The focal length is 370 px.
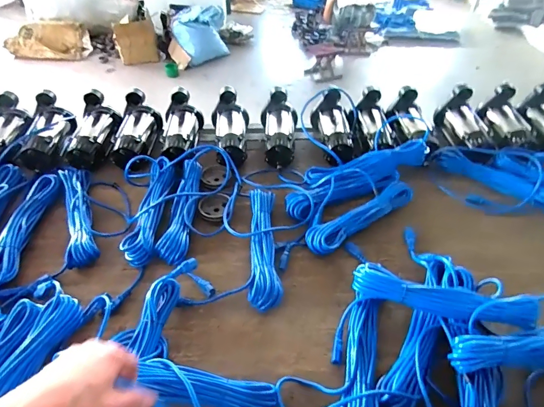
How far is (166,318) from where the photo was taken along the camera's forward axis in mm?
733

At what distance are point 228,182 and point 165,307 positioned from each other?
428 mm

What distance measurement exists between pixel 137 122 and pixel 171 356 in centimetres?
77.6

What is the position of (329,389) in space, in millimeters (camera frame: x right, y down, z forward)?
(100, 324, 647)

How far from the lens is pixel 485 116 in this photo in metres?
1.301

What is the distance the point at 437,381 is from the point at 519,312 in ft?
0.659

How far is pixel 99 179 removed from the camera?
1.124 m

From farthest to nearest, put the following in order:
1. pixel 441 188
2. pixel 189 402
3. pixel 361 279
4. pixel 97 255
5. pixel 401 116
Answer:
1. pixel 401 116
2. pixel 441 188
3. pixel 97 255
4. pixel 361 279
5. pixel 189 402

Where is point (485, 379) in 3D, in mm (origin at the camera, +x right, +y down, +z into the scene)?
(378, 311, 658)

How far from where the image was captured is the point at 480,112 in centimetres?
131.4

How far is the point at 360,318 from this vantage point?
73.3cm

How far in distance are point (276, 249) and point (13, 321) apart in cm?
54.3

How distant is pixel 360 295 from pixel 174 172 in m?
0.609

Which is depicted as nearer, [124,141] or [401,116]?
[124,141]

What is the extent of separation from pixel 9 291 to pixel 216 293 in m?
0.438

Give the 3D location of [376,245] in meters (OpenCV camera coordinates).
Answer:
(0.264, 0.107, 0.944)

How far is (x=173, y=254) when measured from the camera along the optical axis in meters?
0.852

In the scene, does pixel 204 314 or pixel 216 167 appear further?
pixel 216 167

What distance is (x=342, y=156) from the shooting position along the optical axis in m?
1.130

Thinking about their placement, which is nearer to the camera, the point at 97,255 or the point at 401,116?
the point at 97,255

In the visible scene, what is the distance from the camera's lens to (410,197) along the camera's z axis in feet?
3.337

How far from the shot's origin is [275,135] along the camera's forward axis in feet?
3.738

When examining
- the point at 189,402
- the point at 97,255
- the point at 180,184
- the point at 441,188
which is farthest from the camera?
the point at 441,188
